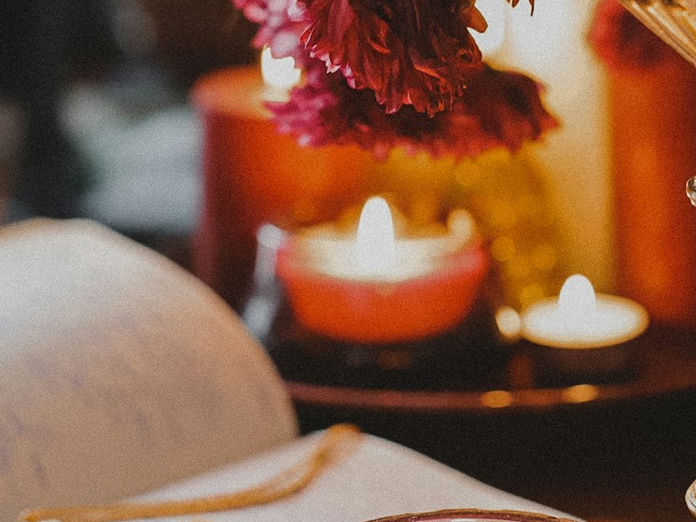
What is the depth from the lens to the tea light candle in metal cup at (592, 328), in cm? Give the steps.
Opposite edges: (527, 307), (635, 359)
Actual size across the view: about 5.4 cm
Size in pixels = sqrt((635 - 527)^2 + (359 - 307)^2) = 120 px
Focal length: about 1680 px
Depth = focal length * actual size / size in pixels = 1680 * 5.4 / 120 = 75.6 cm
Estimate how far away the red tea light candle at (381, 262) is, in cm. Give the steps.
Opposite edges: (276, 269), (487, 269)
Actual size across the view: about 9.6 cm
Size in pixels = 487 - 276 = 211 px
Depth = focal length * actual size / size in pixels = 1680 * 9.6 / 211 = 76.4 cm
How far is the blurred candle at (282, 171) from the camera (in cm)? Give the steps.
Opposite edges: (239, 66), (239, 309)
Actual size across the view: about 13.2 cm
Size in pixels = 309 - 66 = 243 px
Depth = focal length * actual size / size in pixels = 1680 * 13.2 / 243 = 91.3 cm
